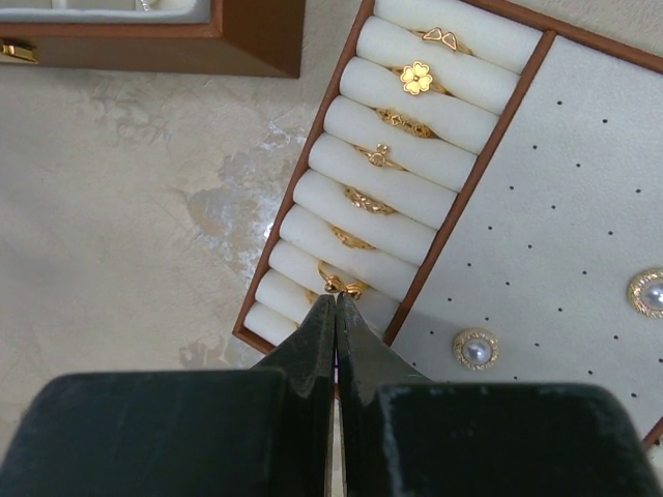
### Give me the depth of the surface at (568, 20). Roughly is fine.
139 mm

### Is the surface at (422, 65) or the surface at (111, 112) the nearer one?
The surface at (422, 65)

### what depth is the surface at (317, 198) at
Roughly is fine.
157 mm

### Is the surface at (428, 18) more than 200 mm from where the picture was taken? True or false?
False

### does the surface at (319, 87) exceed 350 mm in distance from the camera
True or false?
False

